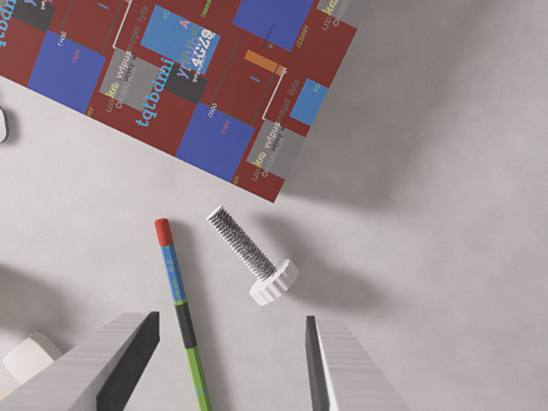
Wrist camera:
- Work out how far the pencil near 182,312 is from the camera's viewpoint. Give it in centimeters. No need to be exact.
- The depth is 29 centimeters.
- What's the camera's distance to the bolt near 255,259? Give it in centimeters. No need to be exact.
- Maybe 27 centimeters.
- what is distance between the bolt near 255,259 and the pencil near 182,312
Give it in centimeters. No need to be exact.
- About 6 centimeters apart.
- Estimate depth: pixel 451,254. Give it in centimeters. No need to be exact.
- About 28 centimeters.
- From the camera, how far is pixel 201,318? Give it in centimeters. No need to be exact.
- Roughly 29 centimeters.
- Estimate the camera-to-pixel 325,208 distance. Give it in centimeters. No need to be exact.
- 28 centimeters or so.
